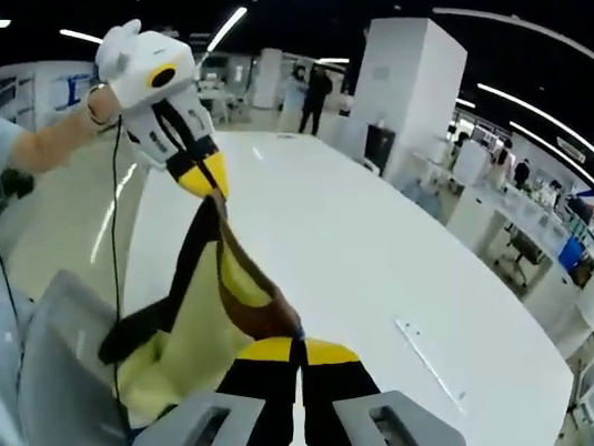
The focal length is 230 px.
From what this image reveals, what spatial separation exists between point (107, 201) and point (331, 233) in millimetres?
3640

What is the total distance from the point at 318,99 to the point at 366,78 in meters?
1.70

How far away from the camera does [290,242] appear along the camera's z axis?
660 mm

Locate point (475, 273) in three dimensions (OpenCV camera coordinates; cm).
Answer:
(66.7, 18.0, 67.7)

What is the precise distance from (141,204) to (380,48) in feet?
10.94

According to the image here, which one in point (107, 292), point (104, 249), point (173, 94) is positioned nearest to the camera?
point (173, 94)

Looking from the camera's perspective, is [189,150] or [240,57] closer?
[189,150]

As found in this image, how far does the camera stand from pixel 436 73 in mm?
2121

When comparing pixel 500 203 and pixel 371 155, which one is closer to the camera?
pixel 500 203

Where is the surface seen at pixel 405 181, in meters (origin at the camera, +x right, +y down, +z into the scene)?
(1.418, -0.557, 2.817)

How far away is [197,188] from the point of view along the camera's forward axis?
8.11 inches

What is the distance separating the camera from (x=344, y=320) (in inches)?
18.39

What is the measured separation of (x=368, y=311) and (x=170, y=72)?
550 millimetres

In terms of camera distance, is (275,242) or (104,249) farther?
(104,249)

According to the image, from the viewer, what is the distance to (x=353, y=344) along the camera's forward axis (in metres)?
0.42

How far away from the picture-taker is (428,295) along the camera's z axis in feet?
1.83

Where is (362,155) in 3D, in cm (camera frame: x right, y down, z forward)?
(58.8, -61.1, 201.2)

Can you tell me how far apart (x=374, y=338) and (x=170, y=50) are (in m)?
0.56

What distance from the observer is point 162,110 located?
19.1 cm

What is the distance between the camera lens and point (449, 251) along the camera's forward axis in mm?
769

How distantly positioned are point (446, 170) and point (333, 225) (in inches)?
80.49

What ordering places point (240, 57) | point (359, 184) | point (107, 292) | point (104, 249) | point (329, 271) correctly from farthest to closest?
point (240, 57) > point (104, 249) > point (107, 292) > point (359, 184) > point (329, 271)

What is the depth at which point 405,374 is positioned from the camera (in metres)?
0.36
